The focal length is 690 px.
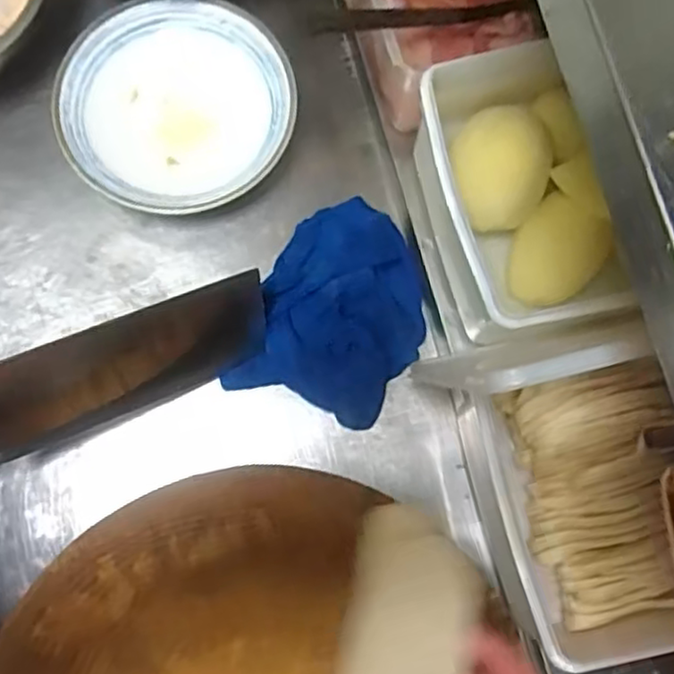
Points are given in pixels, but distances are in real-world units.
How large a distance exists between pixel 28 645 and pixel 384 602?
244 mm

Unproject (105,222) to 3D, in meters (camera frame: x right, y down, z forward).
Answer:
(-0.200, -0.097, 0.598)

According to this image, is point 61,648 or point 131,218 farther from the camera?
point 131,218

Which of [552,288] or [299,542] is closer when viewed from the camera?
[299,542]

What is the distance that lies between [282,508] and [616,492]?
0.785 feet

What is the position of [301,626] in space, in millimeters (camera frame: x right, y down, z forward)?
(-23, 188, 429)

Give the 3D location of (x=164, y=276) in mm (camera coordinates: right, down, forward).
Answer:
(-150, -51, 601)

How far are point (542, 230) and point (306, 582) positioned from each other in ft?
1.023

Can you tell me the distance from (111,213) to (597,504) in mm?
454

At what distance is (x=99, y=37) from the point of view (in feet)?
2.019

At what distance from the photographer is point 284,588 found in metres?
0.437

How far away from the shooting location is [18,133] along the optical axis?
0.618 m

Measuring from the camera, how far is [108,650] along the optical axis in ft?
1.378

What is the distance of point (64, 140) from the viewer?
582 mm

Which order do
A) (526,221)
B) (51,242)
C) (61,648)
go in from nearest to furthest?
1. (61,648)
2. (526,221)
3. (51,242)

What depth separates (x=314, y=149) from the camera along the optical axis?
0.631 m

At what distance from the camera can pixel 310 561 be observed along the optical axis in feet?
1.446

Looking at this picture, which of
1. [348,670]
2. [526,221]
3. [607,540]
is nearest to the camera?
[348,670]

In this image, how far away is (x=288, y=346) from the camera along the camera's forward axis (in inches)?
22.26

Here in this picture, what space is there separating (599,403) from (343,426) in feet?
0.659

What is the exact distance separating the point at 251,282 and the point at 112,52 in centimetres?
26.2

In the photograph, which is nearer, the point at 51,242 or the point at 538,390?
the point at 538,390

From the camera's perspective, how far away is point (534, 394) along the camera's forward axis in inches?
18.45
